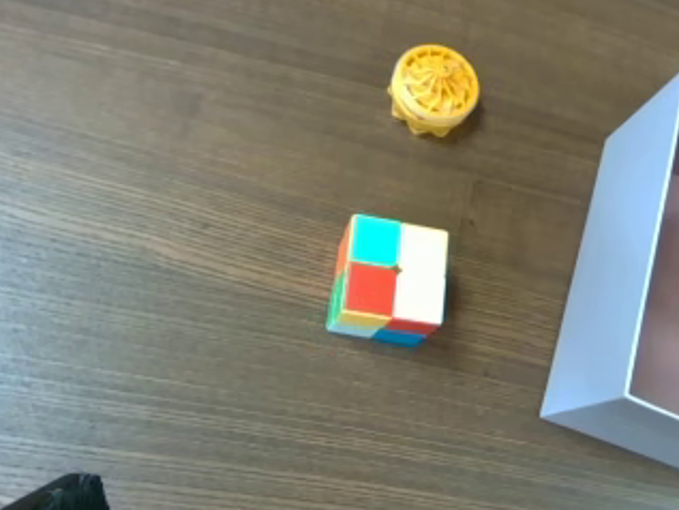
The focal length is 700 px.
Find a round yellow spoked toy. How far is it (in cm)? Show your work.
Pixel: (435, 86)
Edges: (400, 58), (462, 120)
Span in pixels = √((462 - 400)² + (120 - 58)²) = 88 px
True span ≈ 5.2 cm
Distance from the camera = focal length × true span / span in pixels = 700 × 5.2 / 88 = 41.4 cm
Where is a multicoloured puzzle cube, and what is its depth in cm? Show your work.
Pixel: (393, 253)
Edges: (381, 339), (401, 223)
Span in pixels = √((401 - 381)² + (339 - 223)²) = 118 px
True span ≈ 6.0 cm
Distance from the camera = focal length × true span / span in pixels = 700 × 6.0 / 118 = 35.6 cm
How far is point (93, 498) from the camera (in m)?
0.092
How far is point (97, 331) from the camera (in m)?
0.337
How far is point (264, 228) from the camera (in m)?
0.376
